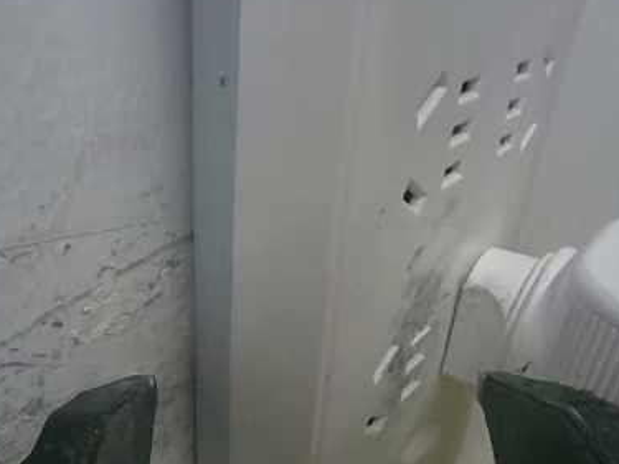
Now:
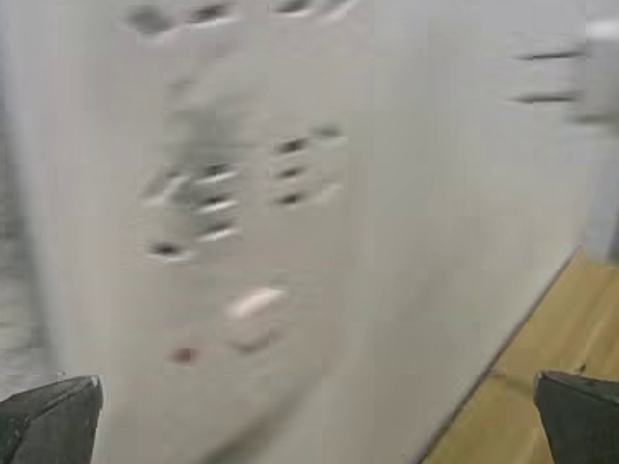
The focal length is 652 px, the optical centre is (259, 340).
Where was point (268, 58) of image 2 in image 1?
[476, 207]
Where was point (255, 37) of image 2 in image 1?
[473, 189]
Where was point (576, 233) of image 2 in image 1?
hidden
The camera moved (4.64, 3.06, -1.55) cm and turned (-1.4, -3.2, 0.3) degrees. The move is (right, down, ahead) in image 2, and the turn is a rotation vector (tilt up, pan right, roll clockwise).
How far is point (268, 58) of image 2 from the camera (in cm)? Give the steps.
Match in image 1: (476, 207)
Lens distortion: small
Without the rotation = (476, 207) rotated by (1.4, 3.2, -0.3) degrees = (518, 186)
Shift in x = 518 - 268 = 250 px
Pixels from centre = 518 - 259 = 259 px
Depth = (focal length * move right - pixels from centre * move ahead) / shift = (652 * 4.64 - 259 * (-1.55)) / 250 = (3025.28 - (-401.45)) / 250 = 3426.73 / 250 = 13.7 cm
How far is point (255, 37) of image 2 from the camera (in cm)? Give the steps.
Match in image 1: (473, 189)
Lens distortion: small
Without the rotation = (473, 189) rotated by (1.4, 3.2, -0.3) degrees = (515, 168)
Shift in x = 515 - 255 = 260 px
Pixels from centre = 515 - 259 = 256 px
Depth = (focal length * move right - pixels from centre * move ahead) / shift = (652 * 4.64 - 256 * (-1.55)) / 260 = (3025.28 - (-396.8)) / 260 = 3422.08 / 260 = 13.2 cm
